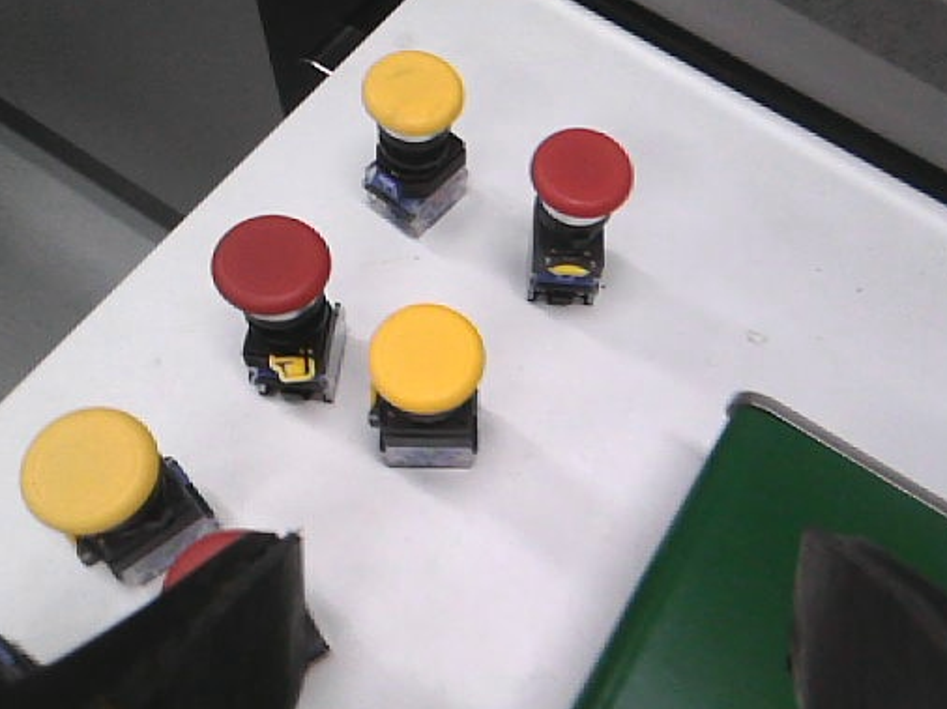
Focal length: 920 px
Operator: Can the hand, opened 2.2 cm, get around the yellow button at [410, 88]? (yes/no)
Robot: no
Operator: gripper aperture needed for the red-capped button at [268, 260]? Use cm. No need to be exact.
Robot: 4 cm
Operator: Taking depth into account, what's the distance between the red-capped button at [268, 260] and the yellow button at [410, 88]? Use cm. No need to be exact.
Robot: 9 cm
